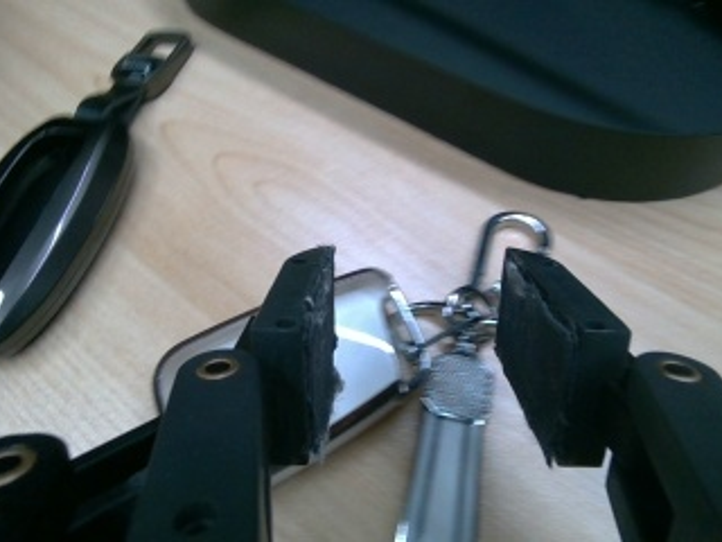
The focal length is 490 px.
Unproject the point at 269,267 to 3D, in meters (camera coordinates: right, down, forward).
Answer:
(-0.028, -0.001, 0.153)

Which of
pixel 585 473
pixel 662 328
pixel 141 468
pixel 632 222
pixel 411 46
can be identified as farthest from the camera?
pixel 411 46

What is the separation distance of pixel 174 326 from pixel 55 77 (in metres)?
0.138

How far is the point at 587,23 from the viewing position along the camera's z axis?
0.218 meters

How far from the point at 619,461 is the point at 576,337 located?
1.8 cm

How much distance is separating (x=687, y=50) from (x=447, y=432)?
0.667 feet

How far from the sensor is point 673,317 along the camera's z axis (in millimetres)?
140

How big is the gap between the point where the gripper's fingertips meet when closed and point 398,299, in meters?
0.025

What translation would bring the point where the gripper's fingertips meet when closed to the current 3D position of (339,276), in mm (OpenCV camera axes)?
(-19, -5, 32)

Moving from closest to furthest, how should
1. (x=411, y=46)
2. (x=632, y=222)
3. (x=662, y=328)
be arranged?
(x=662, y=328)
(x=632, y=222)
(x=411, y=46)

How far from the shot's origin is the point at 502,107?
154 millimetres

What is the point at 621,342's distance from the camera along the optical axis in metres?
0.068

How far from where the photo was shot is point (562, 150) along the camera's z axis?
0.153 m

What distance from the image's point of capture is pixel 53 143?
169 millimetres

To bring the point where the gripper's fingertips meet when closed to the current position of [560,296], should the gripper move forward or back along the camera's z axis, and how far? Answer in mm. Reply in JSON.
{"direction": "back", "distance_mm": 33}

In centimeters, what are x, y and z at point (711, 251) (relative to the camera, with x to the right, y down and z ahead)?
(11.2, -0.6, 15.2)

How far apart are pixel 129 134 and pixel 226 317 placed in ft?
0.274

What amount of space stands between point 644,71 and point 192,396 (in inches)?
8.56

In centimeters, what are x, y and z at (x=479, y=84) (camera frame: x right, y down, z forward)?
(3.8, -5.9, 15.4)

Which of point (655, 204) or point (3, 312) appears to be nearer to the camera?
point (3, 312)

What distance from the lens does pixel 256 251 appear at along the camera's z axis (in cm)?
15.7

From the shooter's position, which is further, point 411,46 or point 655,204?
point 411,46

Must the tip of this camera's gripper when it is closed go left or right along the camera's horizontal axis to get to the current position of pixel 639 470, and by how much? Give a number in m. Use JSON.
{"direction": "right", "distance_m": 0.024}

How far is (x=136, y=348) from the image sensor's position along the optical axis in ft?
0.459

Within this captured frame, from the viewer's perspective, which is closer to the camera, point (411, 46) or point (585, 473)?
point (585, 473)

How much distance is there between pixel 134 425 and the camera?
0.128 meters

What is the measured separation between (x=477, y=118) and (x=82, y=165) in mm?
129
